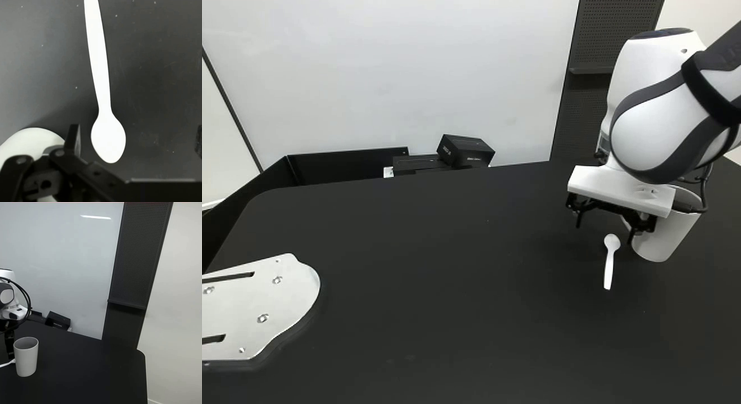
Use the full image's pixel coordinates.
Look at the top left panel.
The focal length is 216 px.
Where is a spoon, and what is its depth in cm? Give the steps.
Location: (102, 79)
Edge pixels: (85, 23), (113, 163)
Span in the image = √((113 − 85)² + (163 − 23)²) = 143 px
Physical span ≈ 12.9 cm
Depth = focal length × physical span ÷ span in the image = 216 × 12.9 ÷ 143 = 19.5 cm
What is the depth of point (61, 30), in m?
0.170
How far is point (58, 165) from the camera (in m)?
0.106
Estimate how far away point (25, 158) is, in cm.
10.8
